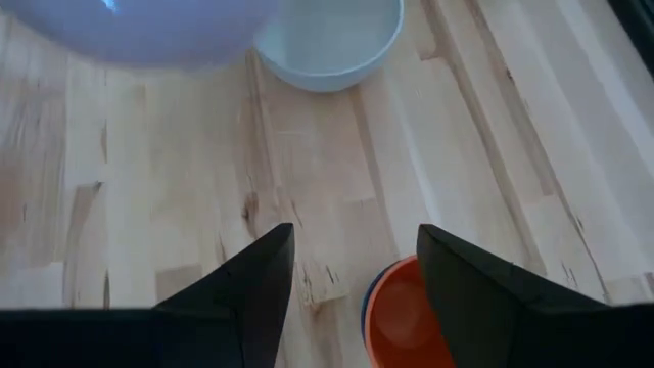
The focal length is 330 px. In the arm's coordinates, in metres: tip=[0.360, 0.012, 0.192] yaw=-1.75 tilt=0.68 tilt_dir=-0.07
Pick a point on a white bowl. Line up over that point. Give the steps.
White bowl: pixel (325, 40)
Spot straight below the gripper: (356, 274)
Offset right in the image ≈ -0.028 m
Offset up in the image ≈ 0.257 m
Image right, in the arm's axes = (cos(yaw), sin(yaw)) = (cos(-1.75), sin(-1.75)) = (-0.178, -0.984)
Image up, in the arm's axes = (-sin(yaw), cos(yaw)) = (0.984, -0.178)
Move = offset right * image right + offset up * image up = -0.028 * (-0.178, -0.984) + 0.257 * (0.984, -0.178) = (0.258, -0.018) m
Target = tip + move = (0.360, 0.012) + (0.258, -0.018) = (0.618, -0.006) m
Length of the move = sqrt(0.258^2 + (-0.018)^2) = 0.259 m
Lined up before the move (within 0.02 m)? 0.259 >= 0.02, so no
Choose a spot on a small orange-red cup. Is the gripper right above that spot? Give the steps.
Small orange-red cup: pixel (401, 327)
Spot straight below the gripper: (356, 274)
Offset right in the image ≈ 0.034 m
Offset up in the image ≈ -0.043 m
Image right, in the arm's axes = (cos(yaw), sin(yaw)) = (cos(-1.75), sin(-1.75)) = (-0.178, -0.984)
Image up, in the arm's axes = (-sin(yaw), cos(yaw)) = (0.984, -0.178)
Move = offset right * image right + offset up * image up = 0.034 * (-0.178, -0.984) + (-0.043) * (0.984, -0.178) = (-0.048, -0.026) m
Target = tip + move = (0.360, 0.012) + (-0.048, -0.026) = (0.312, -0.014) m
Length of the move = sqrt((-0.048)^2 + (-0.026)^2) = 0.055 m
Lined up (within 0.02 m)? 0.055 >= 0.02, so no
